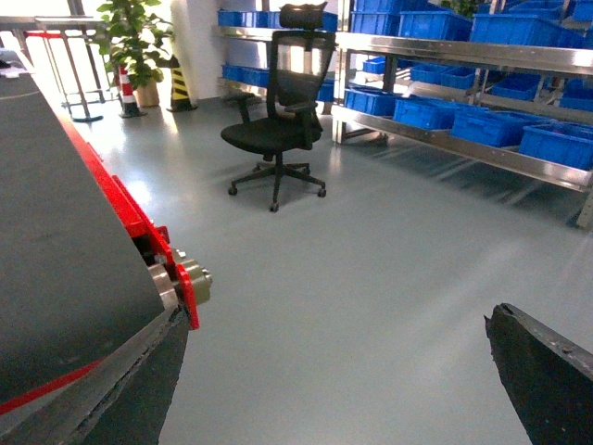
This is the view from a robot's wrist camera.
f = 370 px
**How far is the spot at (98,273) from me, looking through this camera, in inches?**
18.5 inches

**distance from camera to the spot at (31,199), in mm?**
645 millimeters

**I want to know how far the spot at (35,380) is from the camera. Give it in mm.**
399 millimeters

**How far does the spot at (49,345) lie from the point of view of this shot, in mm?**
397 millimeters

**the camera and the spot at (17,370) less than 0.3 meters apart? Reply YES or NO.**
NO

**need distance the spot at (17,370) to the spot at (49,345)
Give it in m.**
0.034 meters

